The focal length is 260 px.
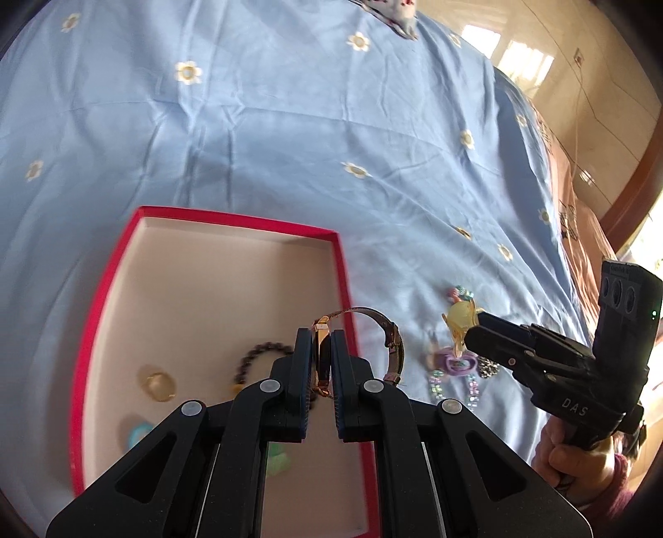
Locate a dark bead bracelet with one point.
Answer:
(259,358)

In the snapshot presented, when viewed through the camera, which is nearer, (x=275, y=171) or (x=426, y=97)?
(x=275, y=171)

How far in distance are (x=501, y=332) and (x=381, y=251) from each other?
0.17 metres

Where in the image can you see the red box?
(232, 217)

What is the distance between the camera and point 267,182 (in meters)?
0.31

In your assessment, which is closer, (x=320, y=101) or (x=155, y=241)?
(x=155, y=241)

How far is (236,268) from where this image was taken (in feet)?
0.76

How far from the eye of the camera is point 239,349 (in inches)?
7.49

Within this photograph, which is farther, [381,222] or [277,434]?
[381,222]

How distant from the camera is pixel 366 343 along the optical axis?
22.6 centimetres

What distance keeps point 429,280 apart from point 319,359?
0.23m

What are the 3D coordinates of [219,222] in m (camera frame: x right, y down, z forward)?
(-0.099, -0.049, 0.237)

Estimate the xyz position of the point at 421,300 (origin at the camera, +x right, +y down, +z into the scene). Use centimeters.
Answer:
(11.7, 3.2, 27.6)

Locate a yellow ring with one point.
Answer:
[157, 385]

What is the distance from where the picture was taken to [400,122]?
1.417 feet

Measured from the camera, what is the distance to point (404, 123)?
435mm

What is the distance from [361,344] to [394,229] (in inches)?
6.40

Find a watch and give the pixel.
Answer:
[389, 343]

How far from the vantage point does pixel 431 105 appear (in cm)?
43.5

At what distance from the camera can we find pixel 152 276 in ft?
0.65
